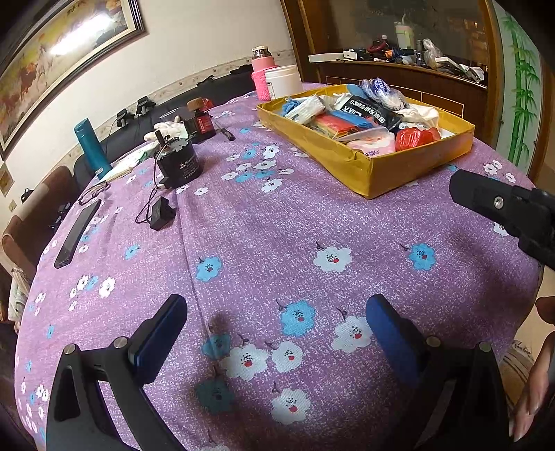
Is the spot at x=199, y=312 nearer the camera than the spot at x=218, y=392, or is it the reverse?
spot at x=218, y=392

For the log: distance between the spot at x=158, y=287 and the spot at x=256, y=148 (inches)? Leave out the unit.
9.1

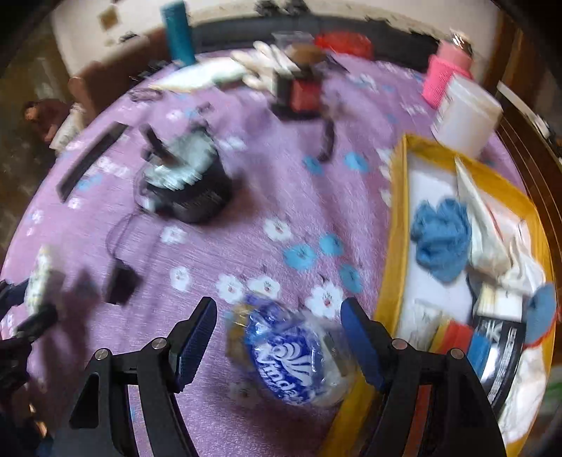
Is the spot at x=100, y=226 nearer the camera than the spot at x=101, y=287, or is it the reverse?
spot at x=101, y=287

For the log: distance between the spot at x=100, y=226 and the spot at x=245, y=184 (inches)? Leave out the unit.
6.5

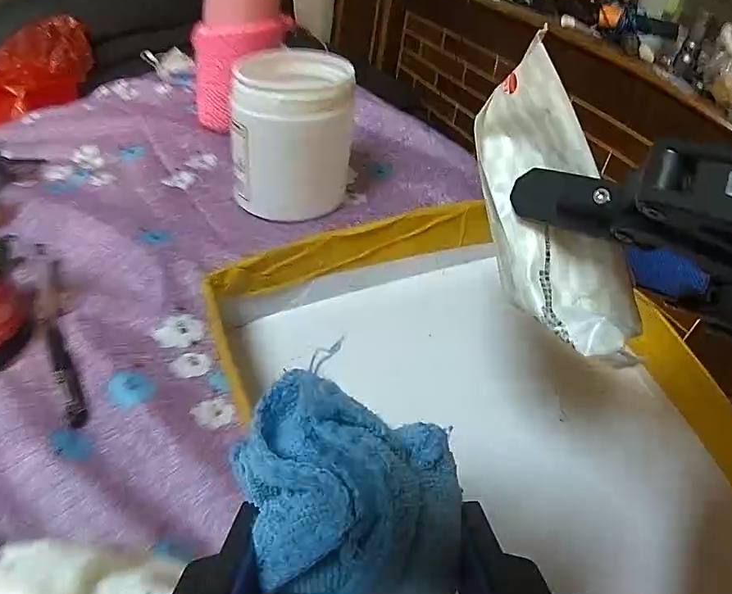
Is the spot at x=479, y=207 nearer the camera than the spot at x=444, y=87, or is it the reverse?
spot at x=479, y=207

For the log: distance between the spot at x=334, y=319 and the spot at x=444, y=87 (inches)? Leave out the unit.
39.7

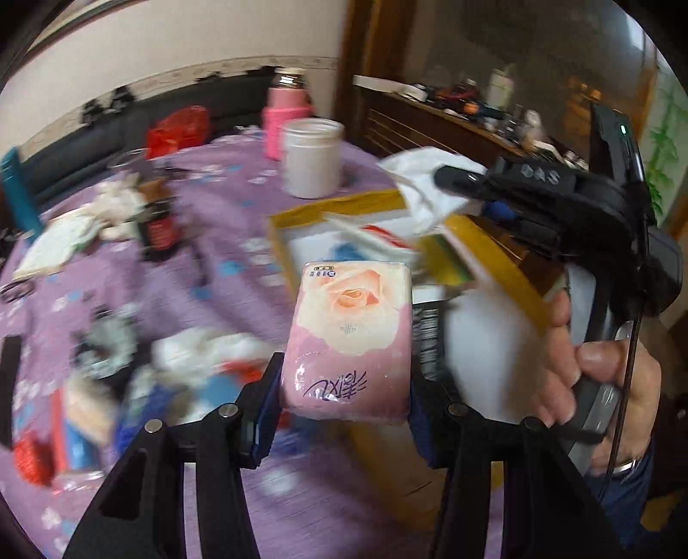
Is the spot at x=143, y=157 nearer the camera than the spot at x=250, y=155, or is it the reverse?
spot at x=143, y=157

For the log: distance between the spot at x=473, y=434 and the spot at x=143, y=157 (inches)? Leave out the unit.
20.0

